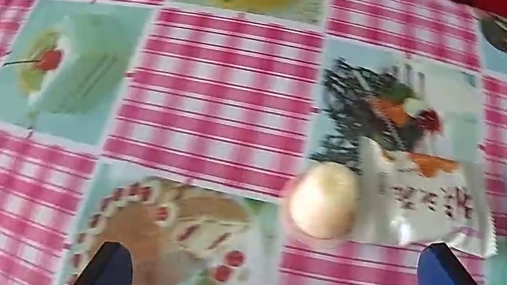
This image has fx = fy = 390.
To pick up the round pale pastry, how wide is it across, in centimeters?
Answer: It measures about 3.8 cm.
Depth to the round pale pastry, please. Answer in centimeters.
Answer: Somewhere near 19.2 cm.
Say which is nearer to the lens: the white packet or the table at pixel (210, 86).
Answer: The white packet, it seems.
